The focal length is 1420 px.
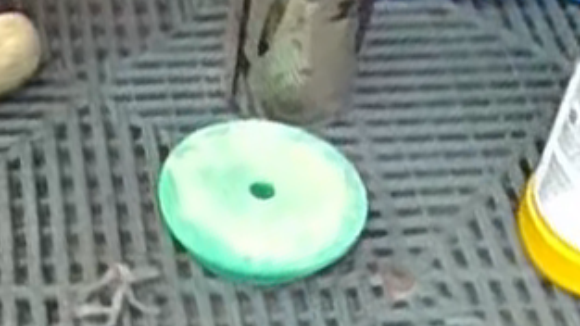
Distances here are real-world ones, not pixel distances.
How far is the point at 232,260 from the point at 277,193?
3.9cm

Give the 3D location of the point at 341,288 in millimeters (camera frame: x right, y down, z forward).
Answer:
(25, 60, 684)

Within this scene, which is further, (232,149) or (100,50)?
(100,50)

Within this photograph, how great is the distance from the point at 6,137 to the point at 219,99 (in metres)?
0.113

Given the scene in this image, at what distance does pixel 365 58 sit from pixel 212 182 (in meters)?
0.157

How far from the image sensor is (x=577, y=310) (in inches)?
27.26

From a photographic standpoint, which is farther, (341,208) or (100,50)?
(100,50)

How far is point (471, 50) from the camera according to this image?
82.0 centimetres

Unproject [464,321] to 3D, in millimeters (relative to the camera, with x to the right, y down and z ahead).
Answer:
(82, 75, 679)

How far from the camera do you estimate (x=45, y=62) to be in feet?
2.442

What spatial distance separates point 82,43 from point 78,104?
0.041 m

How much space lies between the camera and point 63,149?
0.732 m

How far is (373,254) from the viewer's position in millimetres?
695

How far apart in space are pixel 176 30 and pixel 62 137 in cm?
10.2

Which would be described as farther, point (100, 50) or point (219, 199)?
point (100, 50)

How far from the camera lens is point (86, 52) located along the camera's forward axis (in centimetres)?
77.4

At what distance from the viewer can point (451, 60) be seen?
0.813 meters

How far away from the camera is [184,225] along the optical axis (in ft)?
2.191

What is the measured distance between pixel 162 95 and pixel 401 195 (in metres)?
0.140

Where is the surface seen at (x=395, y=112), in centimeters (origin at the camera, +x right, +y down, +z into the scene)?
(5.7, -2.8, 77.9)

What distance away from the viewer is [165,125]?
2.457 feet
